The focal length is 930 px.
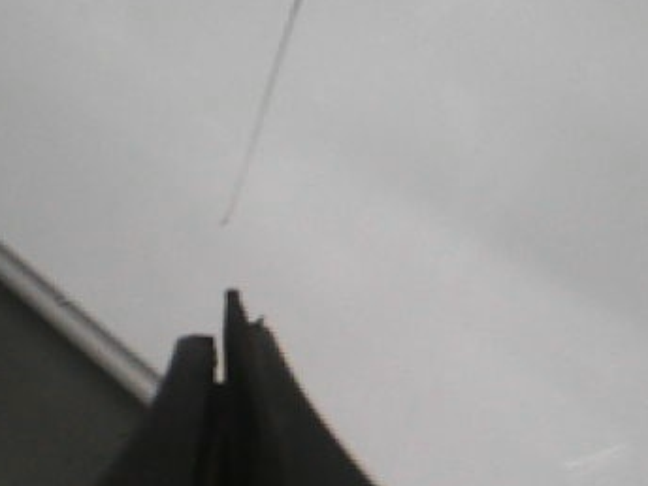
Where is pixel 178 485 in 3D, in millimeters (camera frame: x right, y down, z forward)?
(-12, 20, 80)

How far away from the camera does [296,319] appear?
0.40 meters

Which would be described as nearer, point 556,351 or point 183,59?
point 556,351

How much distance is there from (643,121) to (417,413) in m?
0.14

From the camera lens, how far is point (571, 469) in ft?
1.17

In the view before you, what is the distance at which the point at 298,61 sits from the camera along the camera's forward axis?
37.0cm

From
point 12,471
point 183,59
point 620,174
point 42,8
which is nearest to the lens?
point 620,174

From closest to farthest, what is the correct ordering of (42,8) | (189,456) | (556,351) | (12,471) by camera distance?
(189,456) < (556,351) < (42,8) < (12,471)

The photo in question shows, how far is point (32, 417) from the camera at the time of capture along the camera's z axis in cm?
119.8

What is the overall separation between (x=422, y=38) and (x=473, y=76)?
2.4cm

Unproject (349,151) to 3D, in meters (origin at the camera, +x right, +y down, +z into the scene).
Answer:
(0.010, -0.036, 0.369)

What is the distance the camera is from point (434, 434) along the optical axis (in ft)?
1.25

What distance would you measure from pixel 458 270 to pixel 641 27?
108mm

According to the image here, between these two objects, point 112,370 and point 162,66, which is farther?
point 112,370

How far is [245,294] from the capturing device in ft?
1.36

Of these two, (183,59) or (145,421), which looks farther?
(183,59)

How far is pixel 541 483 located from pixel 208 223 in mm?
169

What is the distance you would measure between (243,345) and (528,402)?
0.27 meters

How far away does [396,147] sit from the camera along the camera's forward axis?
35.8 centimetres

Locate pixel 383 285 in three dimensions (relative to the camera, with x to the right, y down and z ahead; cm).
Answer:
(2.3, 1.6, 37.7)

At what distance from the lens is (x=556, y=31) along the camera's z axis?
12.42 inches

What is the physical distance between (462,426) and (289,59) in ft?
0.52

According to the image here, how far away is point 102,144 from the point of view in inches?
17.22
